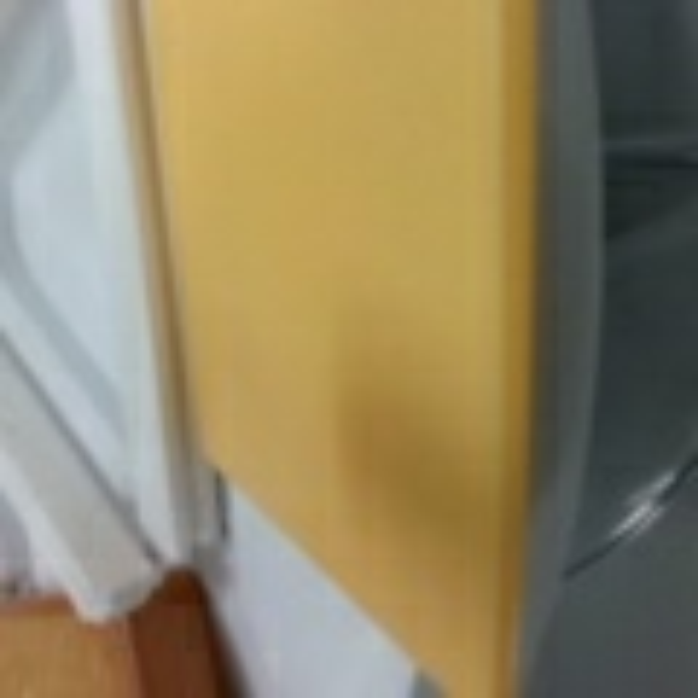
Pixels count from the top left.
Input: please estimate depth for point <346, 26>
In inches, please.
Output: about 2.8 in
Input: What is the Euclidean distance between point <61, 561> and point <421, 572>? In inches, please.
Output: about 2.8 in
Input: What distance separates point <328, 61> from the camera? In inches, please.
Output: about 2.9 in
